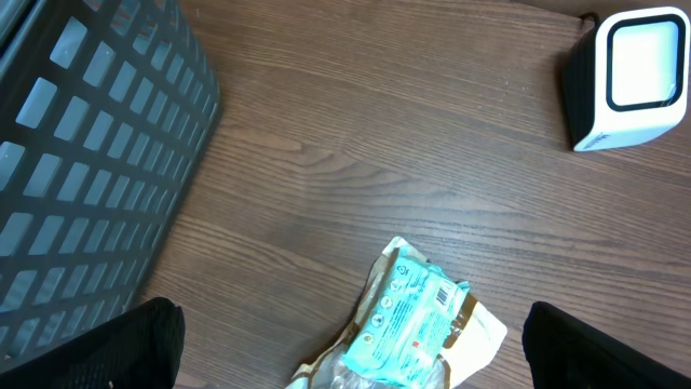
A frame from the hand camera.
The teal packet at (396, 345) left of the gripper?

No

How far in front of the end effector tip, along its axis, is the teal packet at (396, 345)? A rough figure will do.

The teal packet at (396, 345) is 16 cm ahead.

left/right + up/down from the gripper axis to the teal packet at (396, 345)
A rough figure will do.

Move the gripper 5 cm right and 20 cm down.

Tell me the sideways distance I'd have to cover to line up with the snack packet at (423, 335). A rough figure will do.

For the snack packet at (423, 335): 7 cm right.

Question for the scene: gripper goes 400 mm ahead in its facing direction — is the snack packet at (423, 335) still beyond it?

No

